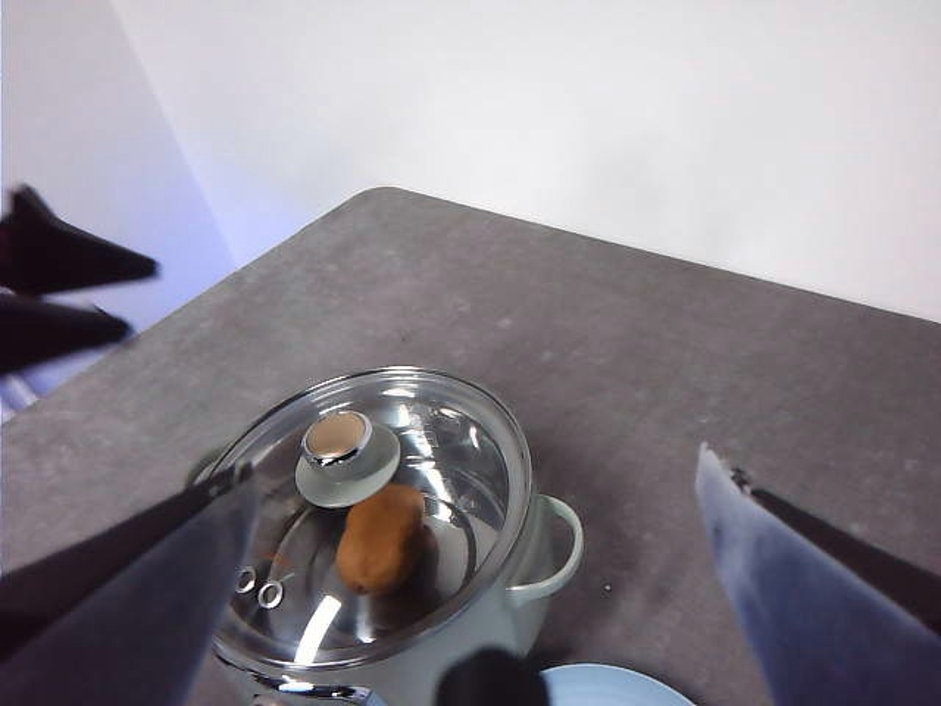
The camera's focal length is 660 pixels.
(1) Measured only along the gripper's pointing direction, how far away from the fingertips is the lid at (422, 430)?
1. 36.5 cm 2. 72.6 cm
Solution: 1
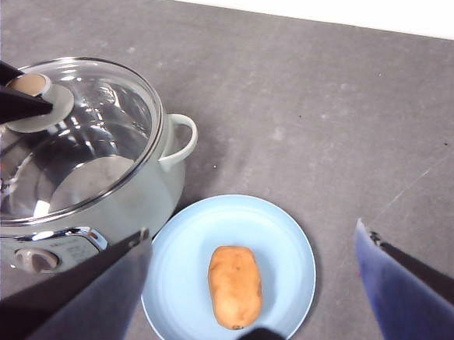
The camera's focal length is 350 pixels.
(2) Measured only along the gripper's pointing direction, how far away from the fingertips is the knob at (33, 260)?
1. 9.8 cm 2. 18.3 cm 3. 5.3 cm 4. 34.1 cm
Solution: 2
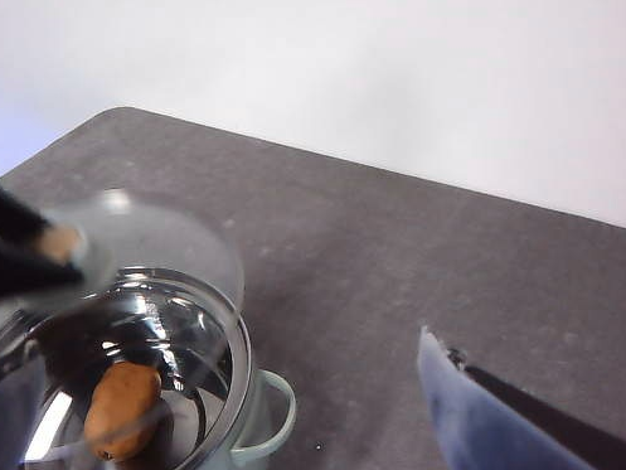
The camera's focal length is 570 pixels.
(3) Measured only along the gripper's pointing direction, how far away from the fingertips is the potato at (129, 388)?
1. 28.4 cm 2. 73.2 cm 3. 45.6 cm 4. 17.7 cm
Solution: 1
